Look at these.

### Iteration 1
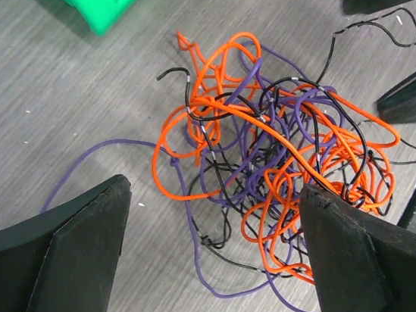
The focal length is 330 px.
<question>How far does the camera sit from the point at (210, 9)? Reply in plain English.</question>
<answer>The camera is 208 mm from the point at (210, 9).</answer>
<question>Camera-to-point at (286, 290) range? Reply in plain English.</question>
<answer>That's 222 mm.</answer>
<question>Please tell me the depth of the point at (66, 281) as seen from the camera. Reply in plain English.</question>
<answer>I'd say 89 mm.</answer>

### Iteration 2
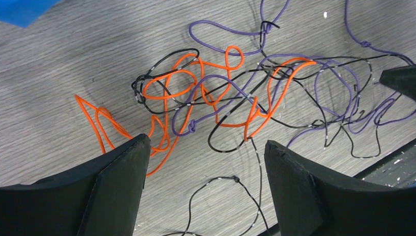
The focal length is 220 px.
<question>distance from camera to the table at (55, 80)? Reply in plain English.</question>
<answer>The table at (55, 80) sits about 150 mm away.</answer>
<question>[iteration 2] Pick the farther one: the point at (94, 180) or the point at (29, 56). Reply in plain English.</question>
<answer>The point at (29, 56) sits farther back.</answer>
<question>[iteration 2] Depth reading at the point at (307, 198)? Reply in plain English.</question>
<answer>Around 85 mm.</answer>
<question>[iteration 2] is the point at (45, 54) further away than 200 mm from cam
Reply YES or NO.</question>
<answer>NO</answer>
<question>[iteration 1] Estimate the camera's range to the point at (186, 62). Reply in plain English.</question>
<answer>Looks like 203 mm.</answer>
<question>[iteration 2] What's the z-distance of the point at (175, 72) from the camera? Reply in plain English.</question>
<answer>Its depth is about 159 mm.</answer>
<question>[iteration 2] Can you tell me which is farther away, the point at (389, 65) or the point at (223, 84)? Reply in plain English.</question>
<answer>Farther: the point at (389, 65)</answer>
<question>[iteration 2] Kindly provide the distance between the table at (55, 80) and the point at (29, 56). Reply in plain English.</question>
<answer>Best guess: 20 mm.</answer>
